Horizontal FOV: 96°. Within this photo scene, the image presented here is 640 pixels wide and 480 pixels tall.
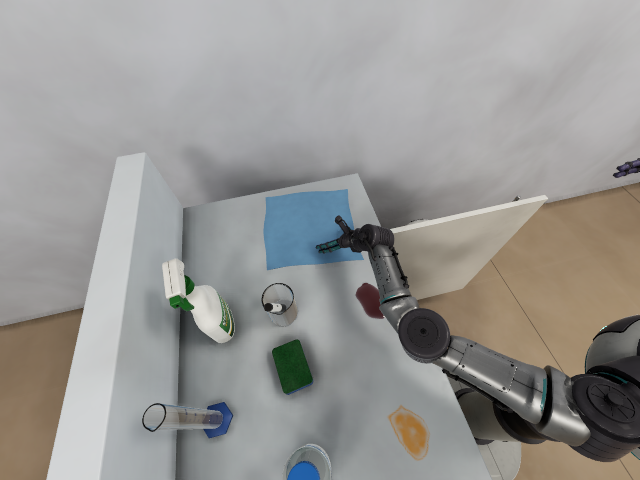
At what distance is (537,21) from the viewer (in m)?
0.927

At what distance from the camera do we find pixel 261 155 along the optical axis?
1103 mm

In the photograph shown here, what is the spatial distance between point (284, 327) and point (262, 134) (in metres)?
0.690

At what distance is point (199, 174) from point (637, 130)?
87.92 inches

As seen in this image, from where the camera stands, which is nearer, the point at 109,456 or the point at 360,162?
the point at 109,456

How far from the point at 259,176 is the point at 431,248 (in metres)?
0.726

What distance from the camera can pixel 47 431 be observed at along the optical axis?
136.0cm

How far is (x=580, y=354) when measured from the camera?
1.460 meters

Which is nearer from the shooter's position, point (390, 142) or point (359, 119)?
point (359, 119)

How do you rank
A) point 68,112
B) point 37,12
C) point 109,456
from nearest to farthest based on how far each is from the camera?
1. point 109,456
2. point 37,12
3. point 68,112

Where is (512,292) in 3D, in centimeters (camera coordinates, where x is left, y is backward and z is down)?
(-110.4, -164.9, 30.1)

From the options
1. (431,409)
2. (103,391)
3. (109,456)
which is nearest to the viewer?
(109,456)

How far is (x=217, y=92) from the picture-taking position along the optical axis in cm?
87.5

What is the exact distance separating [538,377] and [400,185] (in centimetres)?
114.3

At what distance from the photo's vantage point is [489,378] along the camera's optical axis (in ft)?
1.435

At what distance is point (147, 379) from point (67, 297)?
59.02 inches

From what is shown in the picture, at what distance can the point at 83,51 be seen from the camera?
719 mm

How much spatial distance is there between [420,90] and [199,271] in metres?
0.961

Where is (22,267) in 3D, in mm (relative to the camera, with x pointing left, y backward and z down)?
(1342, -1297, 124)

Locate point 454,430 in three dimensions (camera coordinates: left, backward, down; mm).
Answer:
(-264, -566, 375)

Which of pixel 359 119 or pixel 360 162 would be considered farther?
pixel 360 162

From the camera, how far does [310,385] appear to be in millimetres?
618

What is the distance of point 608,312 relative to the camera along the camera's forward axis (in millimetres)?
1569
